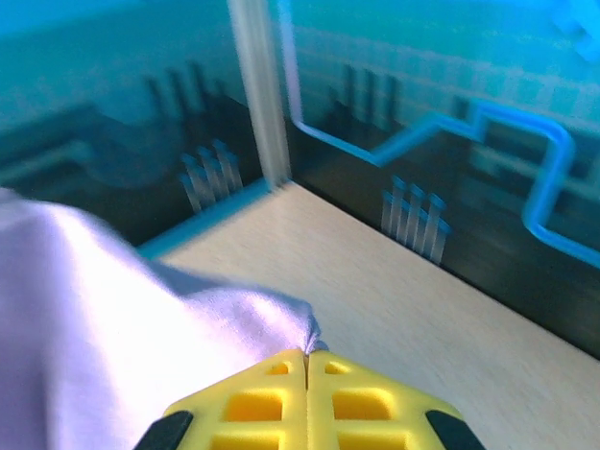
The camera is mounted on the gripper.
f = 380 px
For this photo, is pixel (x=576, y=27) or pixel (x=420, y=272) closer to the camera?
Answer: pixel (x=576, y=27)
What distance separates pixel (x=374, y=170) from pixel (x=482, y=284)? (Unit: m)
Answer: 0.258
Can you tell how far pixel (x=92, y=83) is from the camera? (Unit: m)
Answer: 0.590
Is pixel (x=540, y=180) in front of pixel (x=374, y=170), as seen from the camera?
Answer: yep
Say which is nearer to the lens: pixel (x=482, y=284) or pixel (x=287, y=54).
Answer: pixel (x=482, y=284)
